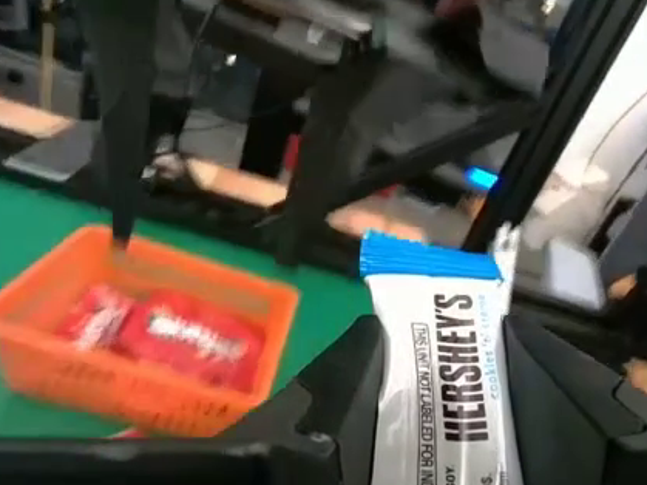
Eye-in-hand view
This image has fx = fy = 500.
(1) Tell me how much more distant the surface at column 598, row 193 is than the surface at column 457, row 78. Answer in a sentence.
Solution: The depth gap between the surface at column 457, row 78 and the farther surface at column 598, row 193 is 274 cm.
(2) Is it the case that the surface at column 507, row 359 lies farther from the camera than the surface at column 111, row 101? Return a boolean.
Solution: false
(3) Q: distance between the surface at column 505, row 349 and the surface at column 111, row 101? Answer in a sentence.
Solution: The distance of the surface at column 505, row 349 from the surface at column 111, row 101 is about 11 cm.
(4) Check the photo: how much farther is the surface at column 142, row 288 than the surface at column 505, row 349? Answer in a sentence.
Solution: Along the depth axis, the surface at column 142, row 288 lies beyond the surface at column 505, row 349 by 28 cm.
